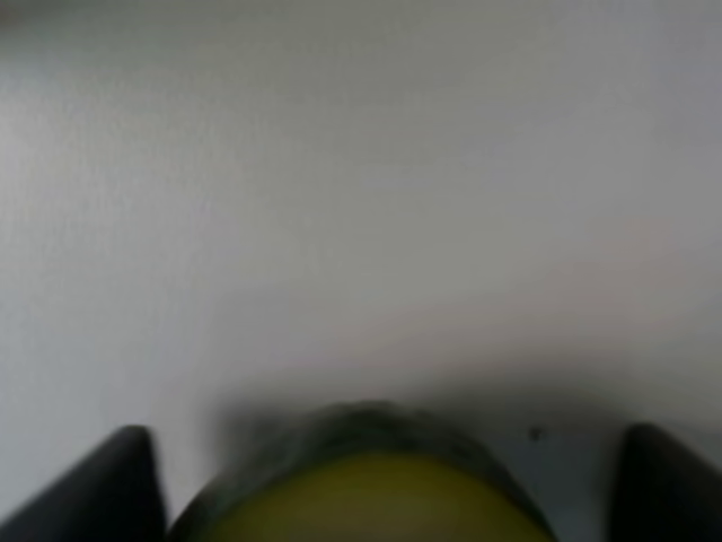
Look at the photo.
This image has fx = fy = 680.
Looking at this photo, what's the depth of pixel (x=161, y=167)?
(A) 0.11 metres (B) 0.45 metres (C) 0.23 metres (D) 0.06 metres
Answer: A
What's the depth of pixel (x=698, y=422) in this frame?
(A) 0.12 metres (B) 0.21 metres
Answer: A
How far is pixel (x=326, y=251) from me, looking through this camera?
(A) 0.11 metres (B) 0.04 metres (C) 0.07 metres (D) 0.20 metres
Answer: A
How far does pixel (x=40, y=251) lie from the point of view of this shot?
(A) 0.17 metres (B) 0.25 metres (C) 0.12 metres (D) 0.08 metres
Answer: C
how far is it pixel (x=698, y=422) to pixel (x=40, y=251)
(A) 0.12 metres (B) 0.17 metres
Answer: A
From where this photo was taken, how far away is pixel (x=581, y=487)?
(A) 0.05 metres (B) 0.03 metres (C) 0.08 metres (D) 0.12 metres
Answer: D
